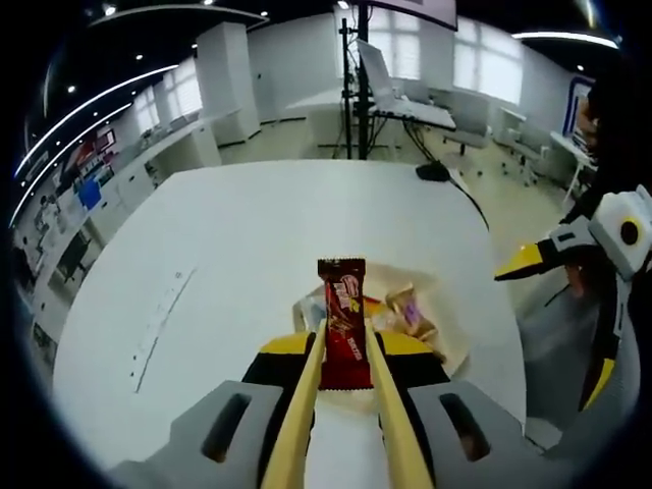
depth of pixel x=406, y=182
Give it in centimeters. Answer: The camera is 51.5 cm from pixel x=406, y=182.
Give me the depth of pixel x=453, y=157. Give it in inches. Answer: Approximately 93.8 in.
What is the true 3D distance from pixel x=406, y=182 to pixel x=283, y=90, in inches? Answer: Estimated: 175.1 in.
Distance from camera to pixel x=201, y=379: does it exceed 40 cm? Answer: no
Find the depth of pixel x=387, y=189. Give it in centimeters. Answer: Maybe 49.2 cm.
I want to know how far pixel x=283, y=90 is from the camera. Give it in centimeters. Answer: Around 353.0 cm.
